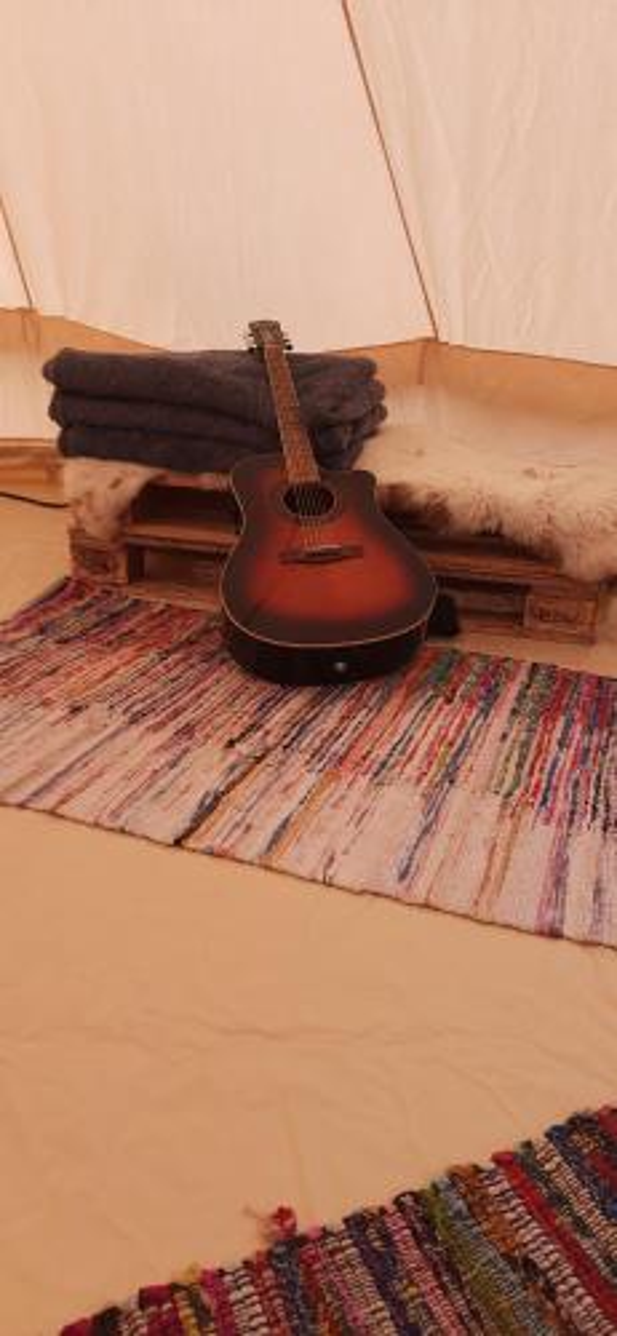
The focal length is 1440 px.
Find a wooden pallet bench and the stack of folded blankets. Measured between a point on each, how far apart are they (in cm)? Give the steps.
Wooden pallet bench: at (209, 533), depth ≈ 346.5 cm
Stack of folded blankets: at (207, 407), depth ≈ 337.3 cm
Offset across the image ≈ 28.6 cm
Depth offset = 346.5 − 337.3 = 9.2 cm
Straight-line distance = √(offset across the image² + depth offset²) = √(28.6² + 9.2²) = 30.0 cm
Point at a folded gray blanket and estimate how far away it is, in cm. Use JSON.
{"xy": [220, 383], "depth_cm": 333.2}
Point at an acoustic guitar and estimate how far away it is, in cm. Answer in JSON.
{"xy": [316, 559], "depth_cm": 312.8}
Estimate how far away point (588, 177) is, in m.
3.59
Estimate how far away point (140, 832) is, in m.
2.64
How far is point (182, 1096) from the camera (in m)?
2.19
